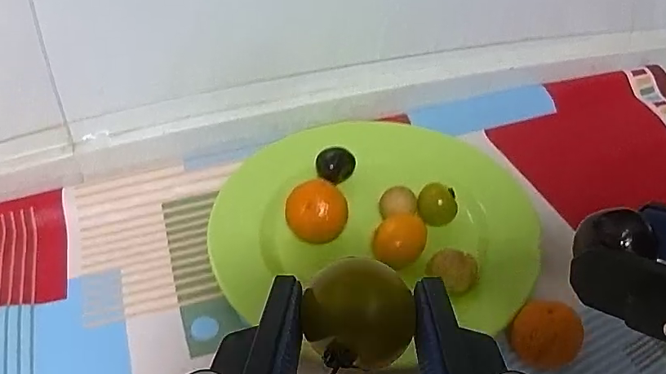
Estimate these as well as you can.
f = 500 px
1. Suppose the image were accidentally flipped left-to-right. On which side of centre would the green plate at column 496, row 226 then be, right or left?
Left.
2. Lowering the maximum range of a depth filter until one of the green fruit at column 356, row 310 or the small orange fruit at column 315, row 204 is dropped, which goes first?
The small orange fruit.
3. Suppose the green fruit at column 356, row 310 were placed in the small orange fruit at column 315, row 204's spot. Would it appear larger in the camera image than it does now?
No.
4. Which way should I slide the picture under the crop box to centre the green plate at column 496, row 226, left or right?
Left.
